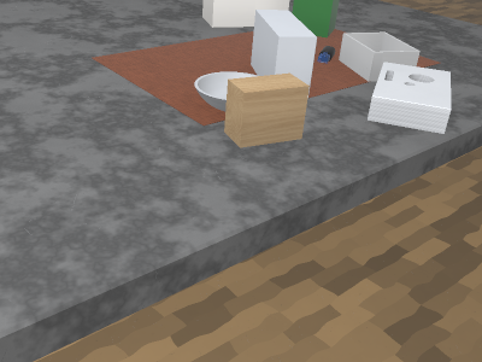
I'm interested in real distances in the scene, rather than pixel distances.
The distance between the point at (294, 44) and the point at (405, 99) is 11.6 cm.
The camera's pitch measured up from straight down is 60 degrees.
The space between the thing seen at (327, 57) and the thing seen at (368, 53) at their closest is 0.7 cm.
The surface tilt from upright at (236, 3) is 0 degrees.
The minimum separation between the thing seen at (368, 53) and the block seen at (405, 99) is 0.5 cm.
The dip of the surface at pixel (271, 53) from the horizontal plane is 89 degrees.
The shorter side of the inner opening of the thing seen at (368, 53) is 5.1 cm.
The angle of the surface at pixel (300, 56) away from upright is 0 degrees.
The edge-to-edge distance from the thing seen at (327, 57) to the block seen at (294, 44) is 4.2 cm.
